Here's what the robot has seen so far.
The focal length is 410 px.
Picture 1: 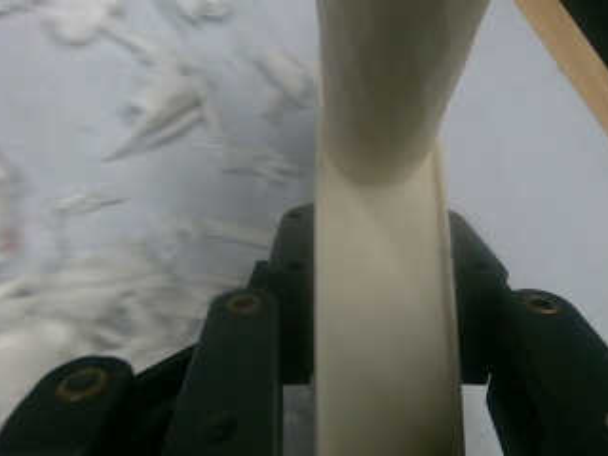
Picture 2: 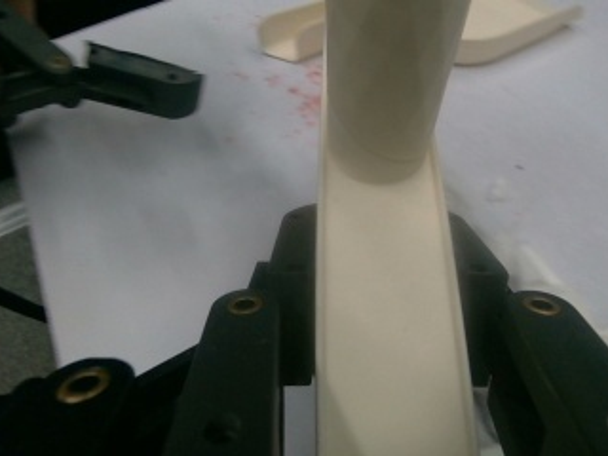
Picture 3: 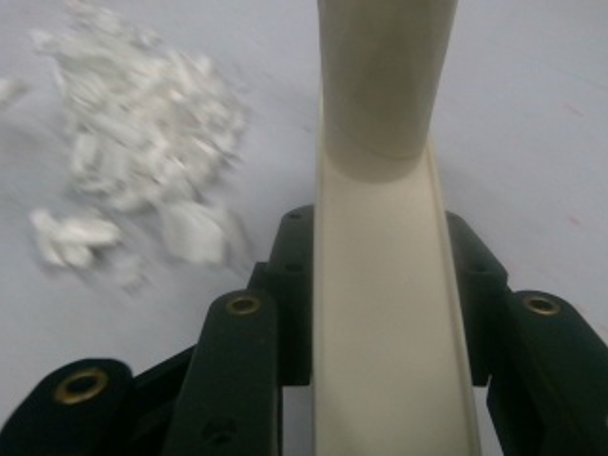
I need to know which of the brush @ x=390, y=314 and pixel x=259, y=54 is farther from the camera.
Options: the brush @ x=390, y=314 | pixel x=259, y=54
pixel x=259, y=54
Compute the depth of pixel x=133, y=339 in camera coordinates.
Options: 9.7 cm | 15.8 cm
15.8 cm
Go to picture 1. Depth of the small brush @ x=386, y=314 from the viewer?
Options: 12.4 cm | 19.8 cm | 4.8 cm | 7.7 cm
7.7 cm
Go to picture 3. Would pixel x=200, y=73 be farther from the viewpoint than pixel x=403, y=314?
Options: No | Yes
Yes
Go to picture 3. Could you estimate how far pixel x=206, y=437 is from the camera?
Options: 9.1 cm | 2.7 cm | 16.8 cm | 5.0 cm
5.0 cm
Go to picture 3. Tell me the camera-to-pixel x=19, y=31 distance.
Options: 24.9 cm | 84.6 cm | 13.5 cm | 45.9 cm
24.9 cm
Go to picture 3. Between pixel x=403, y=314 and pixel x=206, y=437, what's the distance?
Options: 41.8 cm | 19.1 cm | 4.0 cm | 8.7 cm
4.0 cm
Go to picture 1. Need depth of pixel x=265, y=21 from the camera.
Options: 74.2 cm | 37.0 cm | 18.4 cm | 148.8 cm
18.4 cm
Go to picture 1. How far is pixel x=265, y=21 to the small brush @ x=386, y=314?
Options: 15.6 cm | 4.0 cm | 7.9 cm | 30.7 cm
15.6 cm
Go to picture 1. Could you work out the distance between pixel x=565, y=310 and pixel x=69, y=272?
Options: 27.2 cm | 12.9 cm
12.9 cm
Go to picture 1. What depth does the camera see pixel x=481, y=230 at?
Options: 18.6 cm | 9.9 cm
18.6 cm
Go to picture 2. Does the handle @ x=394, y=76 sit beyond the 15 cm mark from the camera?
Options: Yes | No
No
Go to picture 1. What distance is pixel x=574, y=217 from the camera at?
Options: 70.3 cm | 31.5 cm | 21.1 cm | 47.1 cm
21.1 cm
